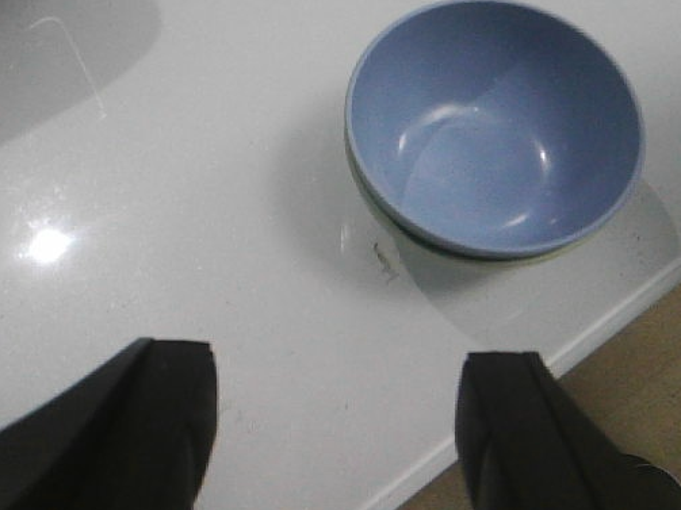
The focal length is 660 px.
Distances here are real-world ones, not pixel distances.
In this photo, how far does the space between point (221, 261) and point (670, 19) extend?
0.308 meters

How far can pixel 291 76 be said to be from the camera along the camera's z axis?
38.9cm

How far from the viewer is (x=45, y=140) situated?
37.3 cm

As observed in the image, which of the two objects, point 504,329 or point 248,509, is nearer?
point 248,509

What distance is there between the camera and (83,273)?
34.3cm

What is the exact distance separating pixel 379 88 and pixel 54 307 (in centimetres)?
19.5

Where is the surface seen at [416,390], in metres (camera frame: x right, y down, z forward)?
(0.037, 0.065, 0.322)

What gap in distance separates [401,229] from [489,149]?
0.093 m

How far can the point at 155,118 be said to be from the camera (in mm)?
379

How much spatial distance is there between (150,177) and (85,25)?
4.59 inches

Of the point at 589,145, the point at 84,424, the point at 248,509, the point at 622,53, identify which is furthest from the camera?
the point at 622,53

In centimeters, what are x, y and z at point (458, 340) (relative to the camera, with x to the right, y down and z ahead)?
(5.9, 4.2, 33.1)

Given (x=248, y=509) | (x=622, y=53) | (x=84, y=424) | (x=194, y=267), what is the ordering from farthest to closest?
(x=622, y=53)
(x=194, y=267)
(x=248, y=509)
(x=84, y=424)

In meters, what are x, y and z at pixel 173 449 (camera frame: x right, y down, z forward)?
(-0.022, 0.026, 0.090)

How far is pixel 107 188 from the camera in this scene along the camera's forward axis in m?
0.362

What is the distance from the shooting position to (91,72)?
0.390 metres

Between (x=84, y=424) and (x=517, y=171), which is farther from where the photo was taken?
(x=517, y=171)

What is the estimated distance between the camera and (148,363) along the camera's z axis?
0.107 m

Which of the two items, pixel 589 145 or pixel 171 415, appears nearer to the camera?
pixel 171 415

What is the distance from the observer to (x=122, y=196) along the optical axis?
14.17 inches

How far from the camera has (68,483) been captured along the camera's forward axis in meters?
0.080

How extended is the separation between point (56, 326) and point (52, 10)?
203 mm

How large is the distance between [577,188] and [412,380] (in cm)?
12.3
